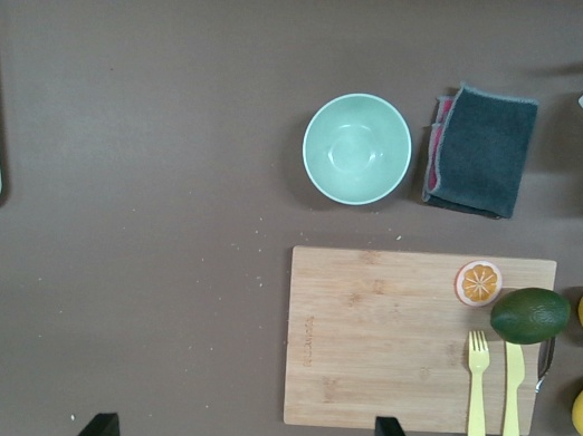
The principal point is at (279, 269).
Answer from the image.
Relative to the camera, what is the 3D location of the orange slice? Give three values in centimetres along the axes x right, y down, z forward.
(24.7, 1.5, 53.1)
